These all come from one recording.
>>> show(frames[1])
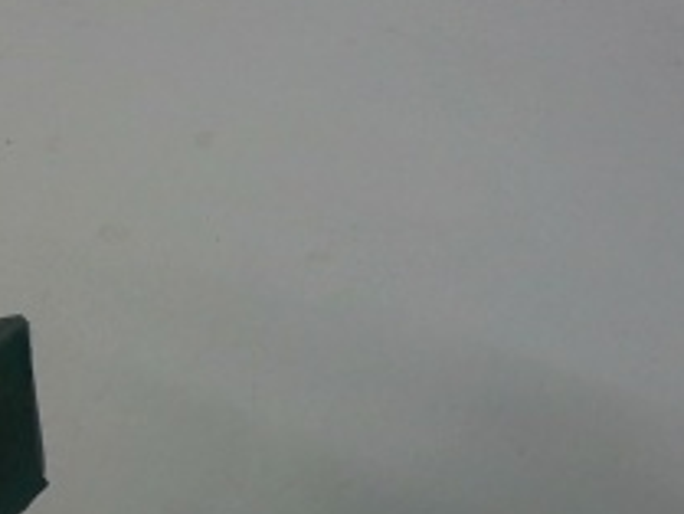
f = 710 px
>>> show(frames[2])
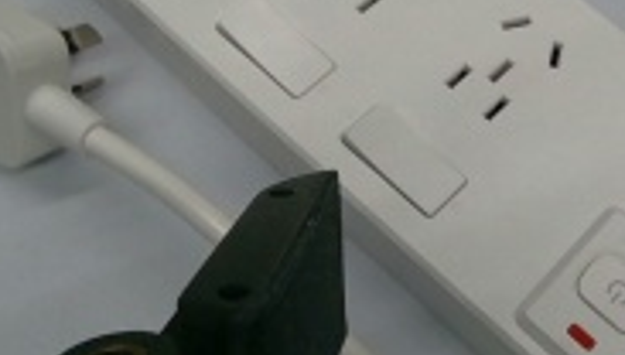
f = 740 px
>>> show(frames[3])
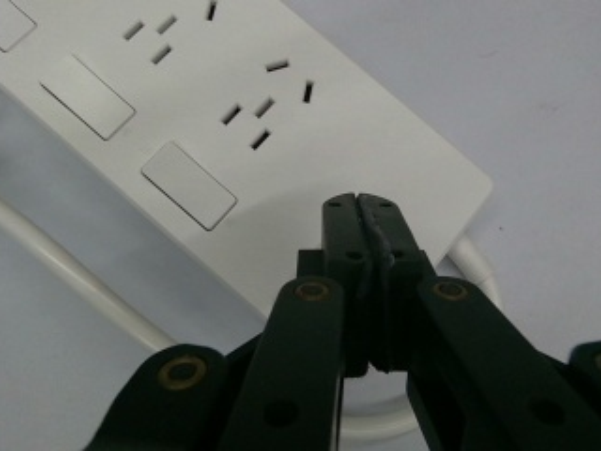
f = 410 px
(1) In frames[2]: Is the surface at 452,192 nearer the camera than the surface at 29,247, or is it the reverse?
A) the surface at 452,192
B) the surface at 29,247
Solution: A
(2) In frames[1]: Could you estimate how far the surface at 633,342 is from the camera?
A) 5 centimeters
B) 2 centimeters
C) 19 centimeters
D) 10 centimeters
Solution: C
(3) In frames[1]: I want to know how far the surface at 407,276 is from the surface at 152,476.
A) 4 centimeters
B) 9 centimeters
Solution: B
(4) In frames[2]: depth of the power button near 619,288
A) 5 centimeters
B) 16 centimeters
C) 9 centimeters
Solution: B
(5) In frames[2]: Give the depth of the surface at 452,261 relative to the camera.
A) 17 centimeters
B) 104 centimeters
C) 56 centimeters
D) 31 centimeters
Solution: A
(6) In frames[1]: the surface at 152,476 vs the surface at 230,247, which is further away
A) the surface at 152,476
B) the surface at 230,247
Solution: B
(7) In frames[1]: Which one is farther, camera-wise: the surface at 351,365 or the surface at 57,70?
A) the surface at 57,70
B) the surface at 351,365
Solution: A
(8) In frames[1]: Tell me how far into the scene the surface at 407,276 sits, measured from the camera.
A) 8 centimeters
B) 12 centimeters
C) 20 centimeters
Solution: C
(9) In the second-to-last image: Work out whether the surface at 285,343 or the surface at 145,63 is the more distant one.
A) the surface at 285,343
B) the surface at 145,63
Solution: B
